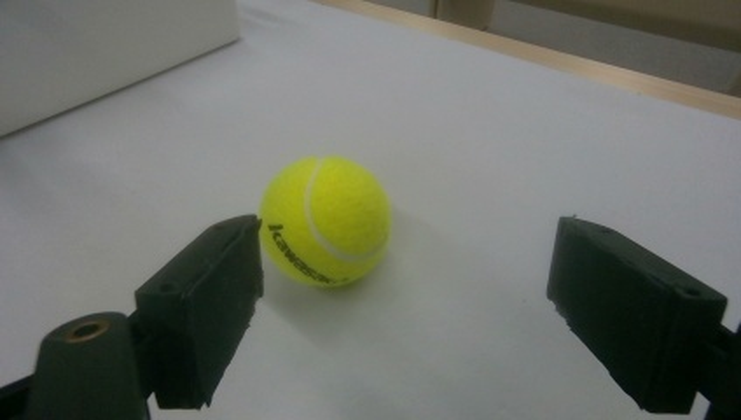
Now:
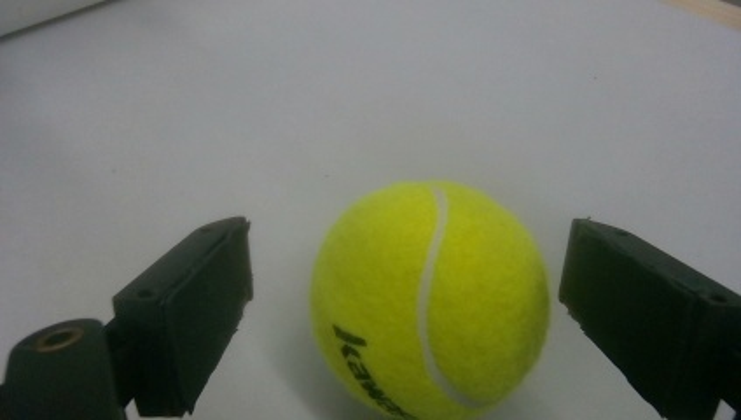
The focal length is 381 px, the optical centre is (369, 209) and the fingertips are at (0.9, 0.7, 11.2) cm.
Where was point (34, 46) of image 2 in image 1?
[70, 121]
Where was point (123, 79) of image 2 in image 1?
[136, 135]
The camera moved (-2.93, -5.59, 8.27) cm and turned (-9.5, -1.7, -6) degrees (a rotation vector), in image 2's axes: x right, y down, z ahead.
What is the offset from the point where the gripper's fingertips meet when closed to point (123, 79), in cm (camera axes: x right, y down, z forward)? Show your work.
In image 1: (136, 135)
Lens distortion: small
With the camera's turn undone = (136, 135) rotated by (9.5, 1.7, 6) degrees = (152, 44)
Parallax in y = 44 - 79 = -35 px
Pixels from centre = 44 - 209 = -165 px
Depth = (focal length * move down - pixels from centre * move ahead) / parallax = (381 * (-5.59) - (-165) * 8.27) / (-35) = (-2129.79 - (-1364.55)) / (-35) = -765.24 / (-35) = 21.9 cm
Right of the camera ~ -14.3 cm
Down from the camera ~ -7.6 cm
Offset = (right, down, depth) - fingertips = (-14.3, -7.6, 21.9) - (0.9, 0.7, 11.2) = (-15.2, -8.3, 10.7) cm
Between the fingers? no
